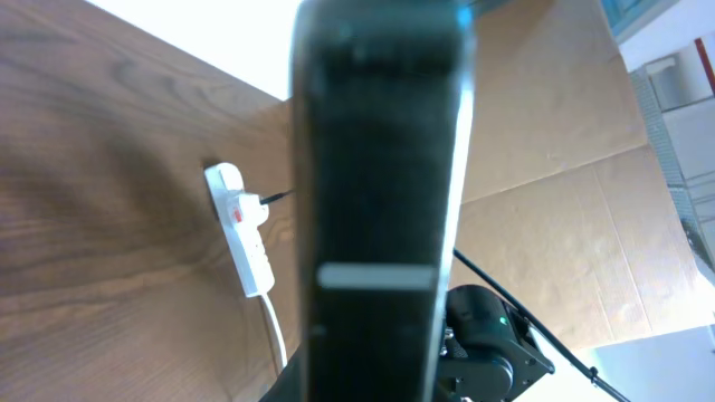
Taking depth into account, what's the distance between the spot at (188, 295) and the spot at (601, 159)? roughly 0.866 meters
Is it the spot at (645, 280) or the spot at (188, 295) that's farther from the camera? the spot at (645, 280)
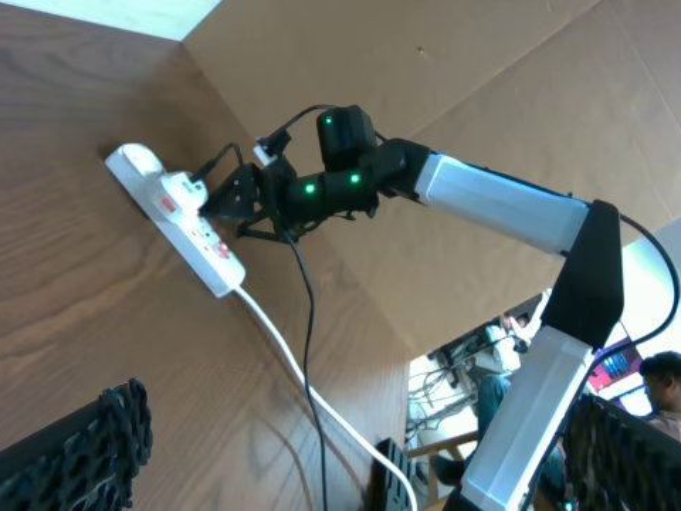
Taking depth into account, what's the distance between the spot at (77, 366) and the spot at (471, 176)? roughly 0.411 meters
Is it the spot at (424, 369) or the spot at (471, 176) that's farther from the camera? the spot at (424, 369)
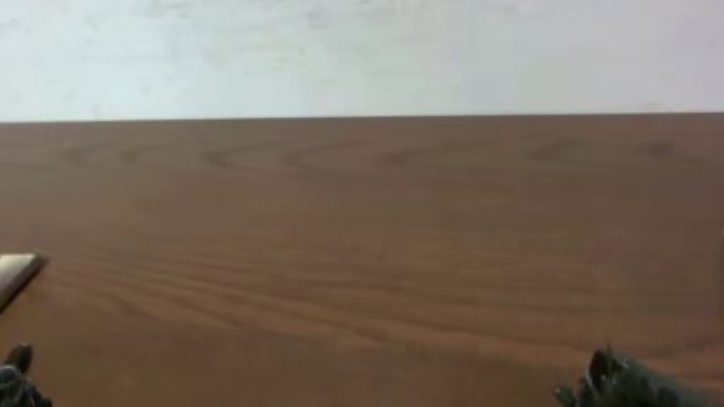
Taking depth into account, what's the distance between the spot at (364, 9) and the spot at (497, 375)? roughly 0.401 meters
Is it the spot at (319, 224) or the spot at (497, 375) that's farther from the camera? the spot at (319, 224)
